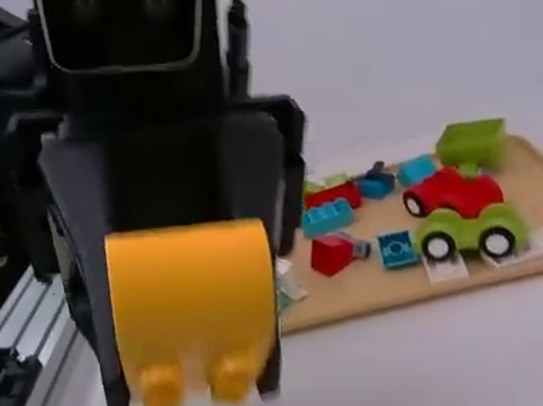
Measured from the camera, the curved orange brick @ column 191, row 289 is 11.0 cm away.
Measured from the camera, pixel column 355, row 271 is 56.3 cm away.
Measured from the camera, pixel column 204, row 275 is 11.2 cm away.
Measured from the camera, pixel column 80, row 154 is 15.8 cm away.
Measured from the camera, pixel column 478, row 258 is 51.6 cm away.
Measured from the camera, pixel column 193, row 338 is 11.2 cm away.
